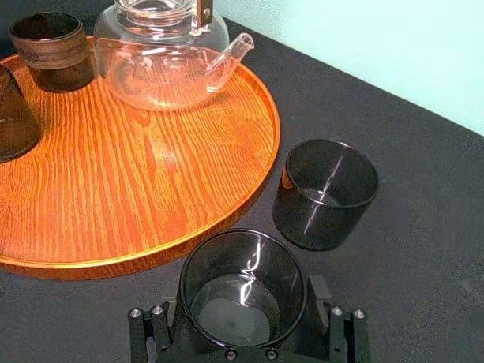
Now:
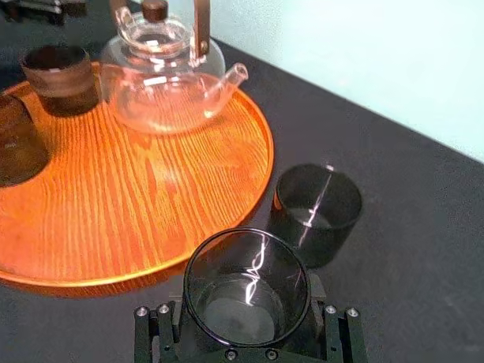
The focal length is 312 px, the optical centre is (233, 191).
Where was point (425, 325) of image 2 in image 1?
[444, 311]
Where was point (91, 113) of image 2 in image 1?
[86, 88]
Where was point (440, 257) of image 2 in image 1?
[458, 240]
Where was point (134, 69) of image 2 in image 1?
[132, 39]
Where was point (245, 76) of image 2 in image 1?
[251, 47]
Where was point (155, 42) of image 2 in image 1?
[154, 9]
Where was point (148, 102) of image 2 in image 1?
[146, 76]
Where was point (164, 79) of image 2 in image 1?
[164, 50]
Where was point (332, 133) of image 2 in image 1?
[340, 112]
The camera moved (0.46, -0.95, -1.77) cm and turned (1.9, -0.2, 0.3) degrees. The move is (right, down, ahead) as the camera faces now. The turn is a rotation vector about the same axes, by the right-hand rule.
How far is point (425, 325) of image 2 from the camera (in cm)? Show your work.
Same point in image 1: (444, 311)
Lens distortion: small
Corrected for the turn = (444, 311) rotated by (-1.9, 0.2, -0.3) degrees = (449, 322)
Shift in x = 449 - 425 = 24 px
Pixels from centre = 449 - 233 = 216 px
Depth = (focal length · move right - pixels from centre · move ahead) / shift = (312 · 0.46 - 216 · (-1.77)) / 24 = (143.52 - (-382.32)) / 24 = 525.84 / 24 = 21.9 cm
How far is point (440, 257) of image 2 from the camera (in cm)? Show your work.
Same point in image 1: (458, 240)
Lens distortion: small
Corrected for the turn = (458, 240) rotated by (-1.9, 0.2, -0.3) degrees = (461, 250)
Shift in x = 461 - 440 = 21 px
Pixels from centre = 461 - 233 = 228 px
Depth = (focal length · move right - pixels from centre · move ahead) / shift = (312 · 0.46 - 228 · (-1.77)) / 21 = (143.52 - (-403.56)) / 21 = 547.08 / 21 = 26.1 cm
